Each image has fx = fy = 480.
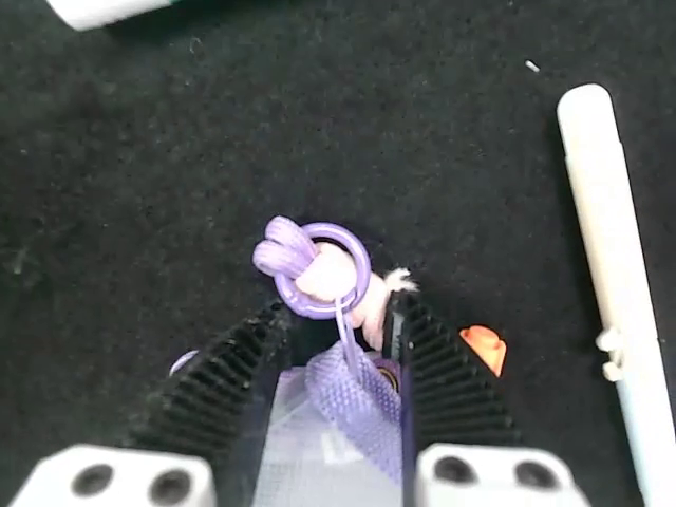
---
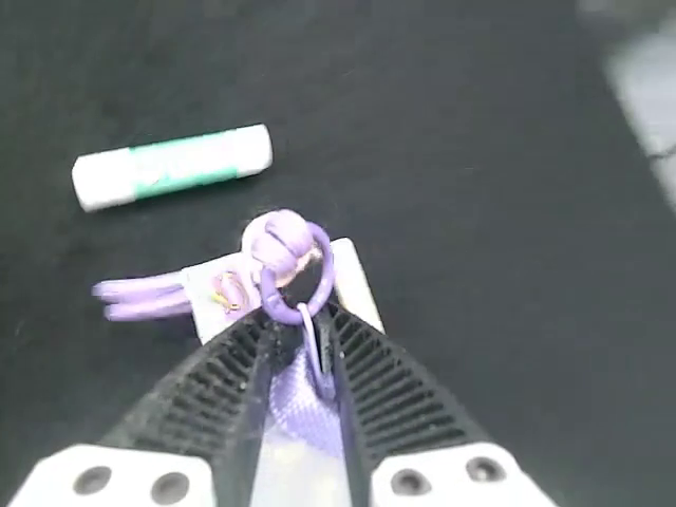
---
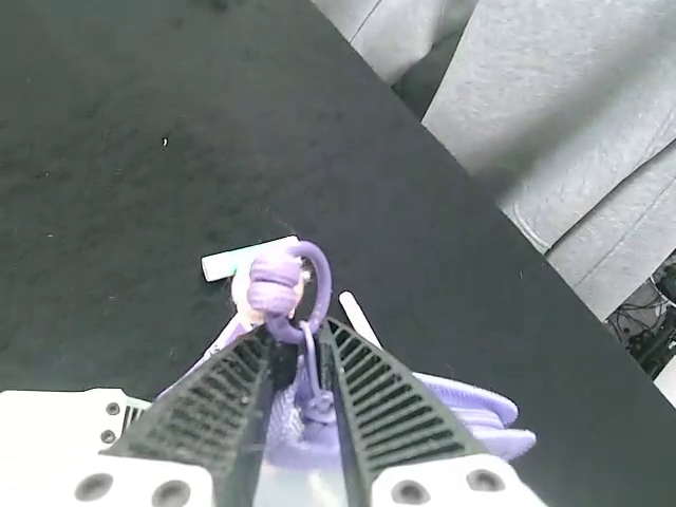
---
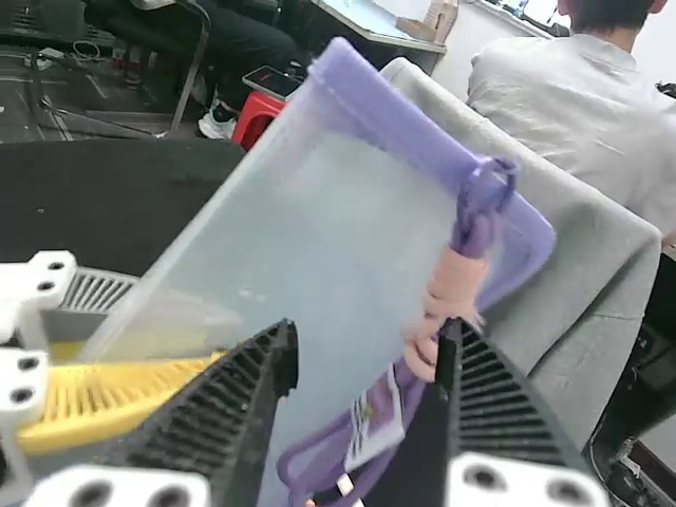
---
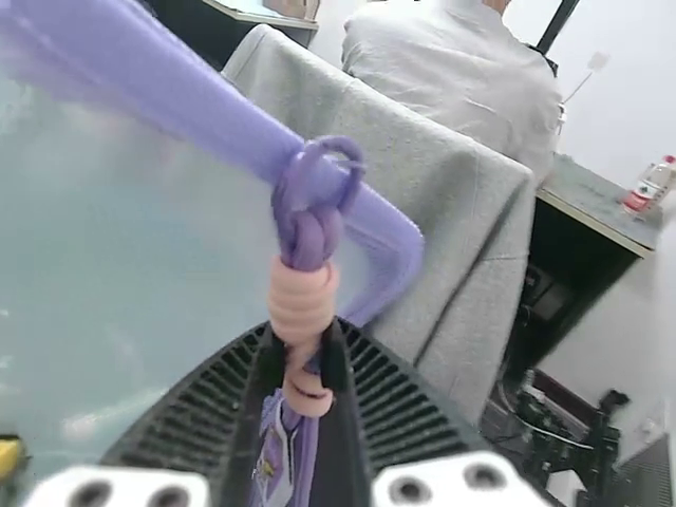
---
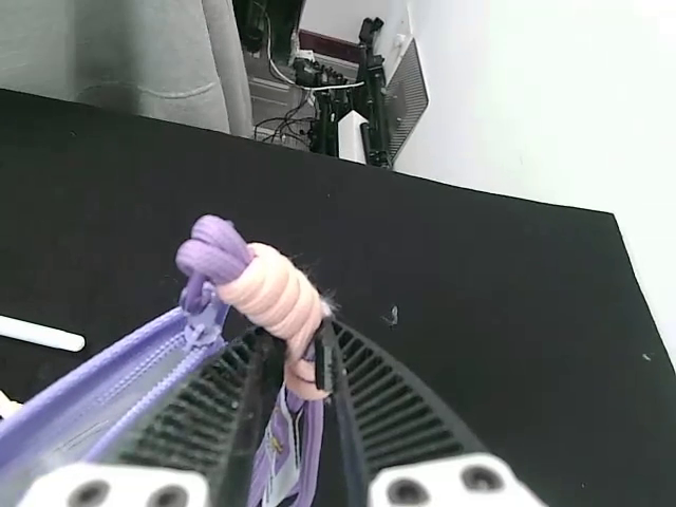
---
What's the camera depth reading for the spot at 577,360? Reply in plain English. The camera is 44.6cm from the spot at 577,360.
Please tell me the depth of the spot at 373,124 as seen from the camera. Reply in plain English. Looks like 137.4cm.
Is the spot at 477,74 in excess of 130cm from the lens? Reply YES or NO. NO.
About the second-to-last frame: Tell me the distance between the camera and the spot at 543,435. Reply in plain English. 155.6cm from the camera.
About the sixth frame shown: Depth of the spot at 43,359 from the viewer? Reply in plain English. 32.6cm from the camera.
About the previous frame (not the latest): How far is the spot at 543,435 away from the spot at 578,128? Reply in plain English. 119.0cm
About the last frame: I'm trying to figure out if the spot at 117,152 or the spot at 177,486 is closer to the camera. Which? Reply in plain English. The spot at 177,486 is closer.
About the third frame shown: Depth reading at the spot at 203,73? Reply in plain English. Roughly 51.6cm.
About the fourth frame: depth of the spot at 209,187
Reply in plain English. About 71.4cm.
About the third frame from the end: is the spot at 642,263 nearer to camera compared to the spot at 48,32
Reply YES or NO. YES.
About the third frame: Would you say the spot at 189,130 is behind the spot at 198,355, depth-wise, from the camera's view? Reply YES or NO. YES.
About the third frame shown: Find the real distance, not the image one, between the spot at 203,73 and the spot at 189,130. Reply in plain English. About 8.1cm apart.
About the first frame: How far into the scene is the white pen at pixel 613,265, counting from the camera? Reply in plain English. Around 14.2cm.
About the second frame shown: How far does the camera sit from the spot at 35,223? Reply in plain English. 23.2cm.
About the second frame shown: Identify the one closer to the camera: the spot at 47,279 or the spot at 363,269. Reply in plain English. The spot at 47,279 is the nearer one.
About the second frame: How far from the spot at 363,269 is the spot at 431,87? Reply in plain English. The distance is about 12.8cm.
